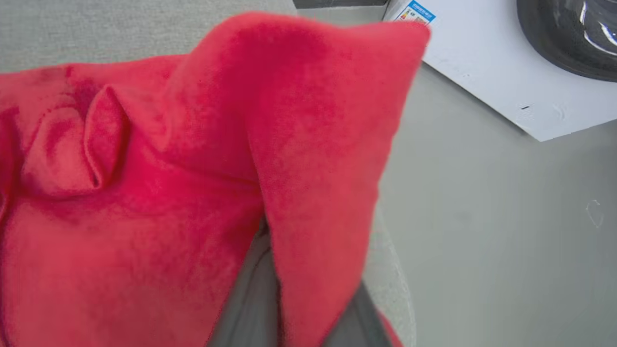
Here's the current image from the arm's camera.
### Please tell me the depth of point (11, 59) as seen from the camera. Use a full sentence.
The z-distance from the camera to point (11, 59) is 13.2 cm.

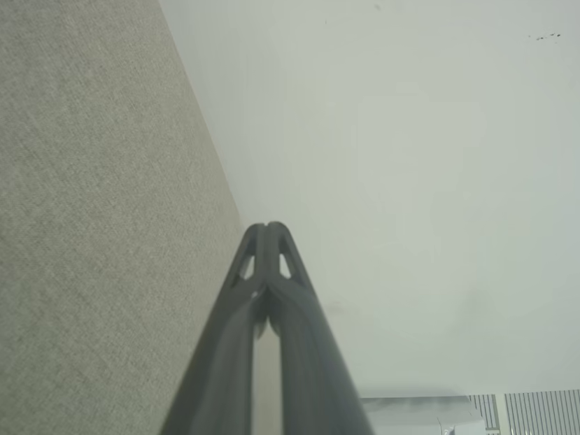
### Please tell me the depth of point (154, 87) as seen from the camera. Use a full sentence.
The z-distance from the camera to point (154, 87) is 28.8 cm.

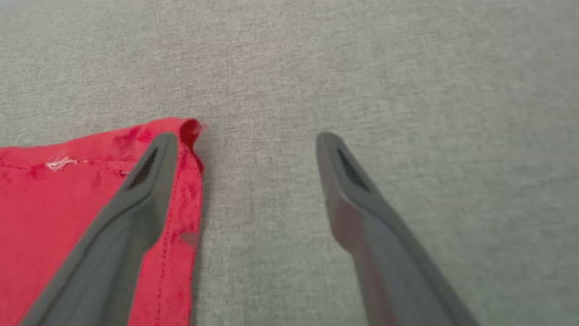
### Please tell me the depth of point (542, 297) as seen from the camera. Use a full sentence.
The z-distance from the camera to point (542, 297) is 13.0 cm.

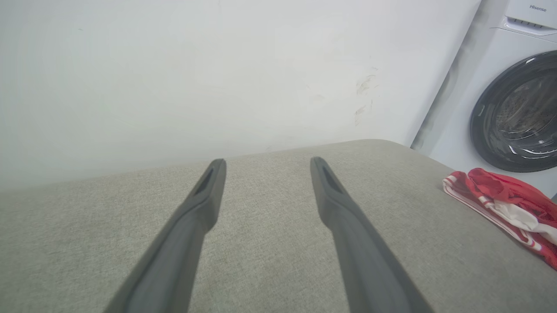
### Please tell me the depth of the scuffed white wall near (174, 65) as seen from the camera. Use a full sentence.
The z-distance from the camera to the scuffed white wall near (174, 65) is 42.7 cm.

